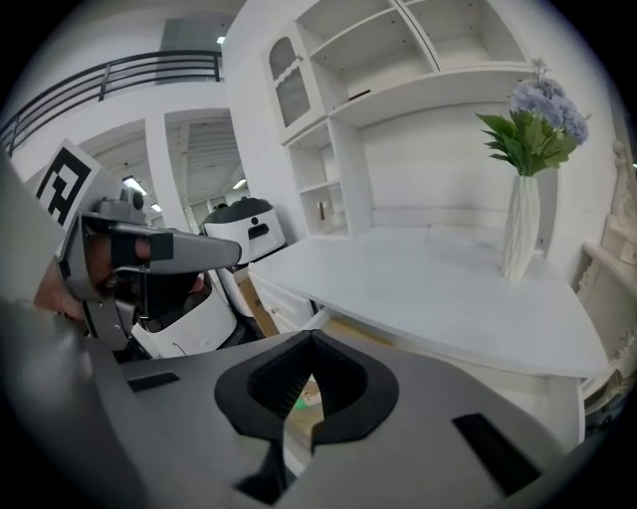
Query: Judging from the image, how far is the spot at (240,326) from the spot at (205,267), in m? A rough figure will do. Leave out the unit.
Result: 1.22
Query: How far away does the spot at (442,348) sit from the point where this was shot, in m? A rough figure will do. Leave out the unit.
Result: 0.15
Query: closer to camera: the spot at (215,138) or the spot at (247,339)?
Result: spot at (247,339)
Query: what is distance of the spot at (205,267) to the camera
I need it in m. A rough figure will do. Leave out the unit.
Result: 0.08
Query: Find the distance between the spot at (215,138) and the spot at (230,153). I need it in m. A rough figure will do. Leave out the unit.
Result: 0.85
